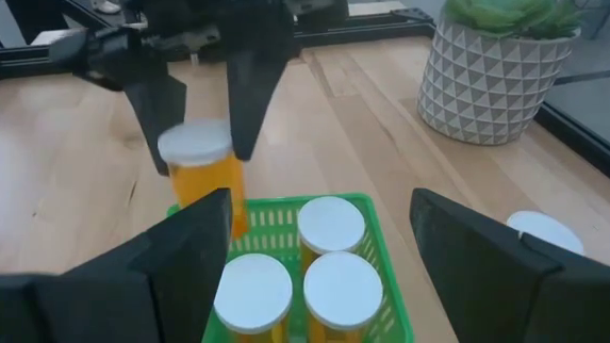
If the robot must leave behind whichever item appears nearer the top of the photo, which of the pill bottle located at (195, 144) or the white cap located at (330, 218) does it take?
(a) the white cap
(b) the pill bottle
a
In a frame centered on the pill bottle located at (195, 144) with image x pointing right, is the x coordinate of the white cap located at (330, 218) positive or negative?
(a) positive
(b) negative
a
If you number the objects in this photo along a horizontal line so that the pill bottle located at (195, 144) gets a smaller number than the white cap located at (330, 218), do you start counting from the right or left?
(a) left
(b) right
a
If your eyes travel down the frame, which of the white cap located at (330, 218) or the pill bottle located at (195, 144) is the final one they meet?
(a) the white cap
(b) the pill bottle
a
